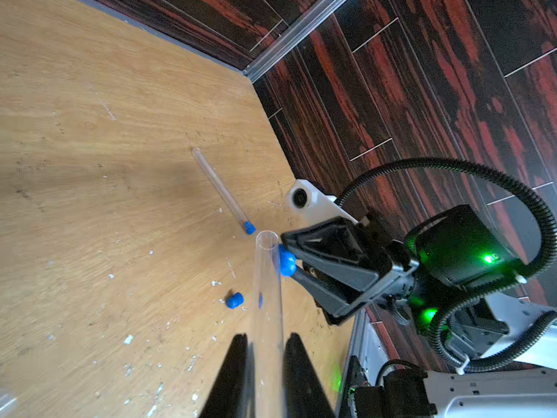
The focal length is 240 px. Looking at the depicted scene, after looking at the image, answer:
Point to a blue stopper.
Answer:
(286, 263)

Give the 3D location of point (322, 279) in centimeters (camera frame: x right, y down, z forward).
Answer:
(3.9, 5.8, 21.7)

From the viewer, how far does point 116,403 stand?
19.0 cm

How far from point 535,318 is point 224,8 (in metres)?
0.621

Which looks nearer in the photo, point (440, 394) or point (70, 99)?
point (70, 99)

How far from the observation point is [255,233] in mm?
440

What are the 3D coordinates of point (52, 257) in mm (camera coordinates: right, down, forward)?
(-187, 37, 188)

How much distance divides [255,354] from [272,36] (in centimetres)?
70.8

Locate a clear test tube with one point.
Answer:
(268, 289)

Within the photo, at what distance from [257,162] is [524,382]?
546 millimetres

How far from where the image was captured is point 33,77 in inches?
8.81

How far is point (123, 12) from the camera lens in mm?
362

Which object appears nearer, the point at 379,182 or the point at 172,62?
the point at 172,62

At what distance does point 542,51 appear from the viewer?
20.12 inches

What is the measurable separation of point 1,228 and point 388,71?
0.725 meters

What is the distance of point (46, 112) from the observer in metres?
0.222

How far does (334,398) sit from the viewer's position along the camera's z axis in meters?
0.454

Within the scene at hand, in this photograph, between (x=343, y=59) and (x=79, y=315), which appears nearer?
(x=79, y=315)

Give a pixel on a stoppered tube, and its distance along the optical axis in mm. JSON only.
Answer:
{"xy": [224, 192], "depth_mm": 397}

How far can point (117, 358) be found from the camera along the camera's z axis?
0.201 m
